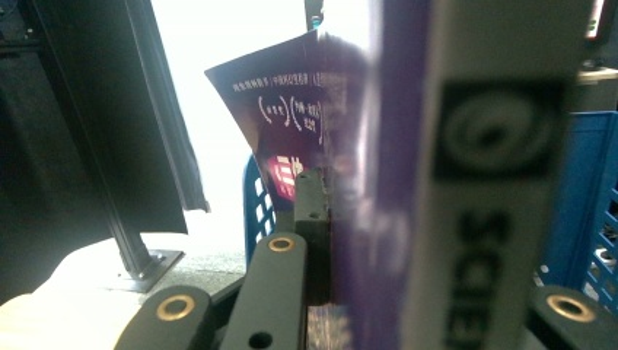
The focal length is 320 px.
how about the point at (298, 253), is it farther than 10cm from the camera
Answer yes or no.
no
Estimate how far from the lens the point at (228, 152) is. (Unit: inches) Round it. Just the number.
73
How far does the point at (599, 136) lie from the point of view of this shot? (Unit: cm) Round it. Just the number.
23
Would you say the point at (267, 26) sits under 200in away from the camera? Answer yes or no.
yes
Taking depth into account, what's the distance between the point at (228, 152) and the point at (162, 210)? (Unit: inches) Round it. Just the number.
20
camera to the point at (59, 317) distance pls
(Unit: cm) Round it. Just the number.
48
